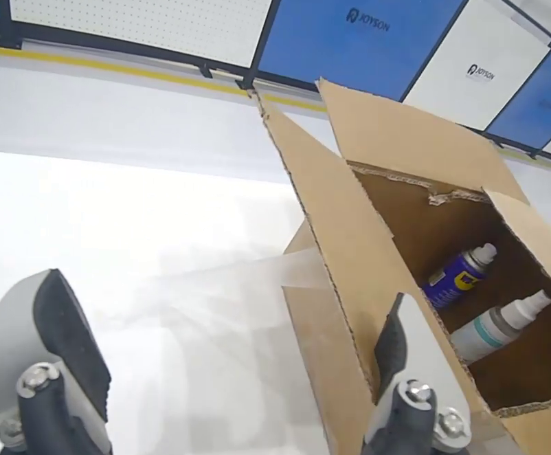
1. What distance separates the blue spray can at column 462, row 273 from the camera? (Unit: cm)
I'd say 42.7 cm.
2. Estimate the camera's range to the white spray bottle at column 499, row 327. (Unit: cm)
About 35.8 cm from the camera.
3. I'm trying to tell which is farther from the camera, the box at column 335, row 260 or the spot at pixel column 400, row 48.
The spot at pixel column 400, row 48 is the farther one.
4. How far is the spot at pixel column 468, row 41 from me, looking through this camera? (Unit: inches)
Estimated at 119.0 in.
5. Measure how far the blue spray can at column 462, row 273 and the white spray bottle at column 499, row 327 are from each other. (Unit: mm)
Around 84 mm.
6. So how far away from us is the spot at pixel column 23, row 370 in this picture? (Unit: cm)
Estimated at 6.9 cm.
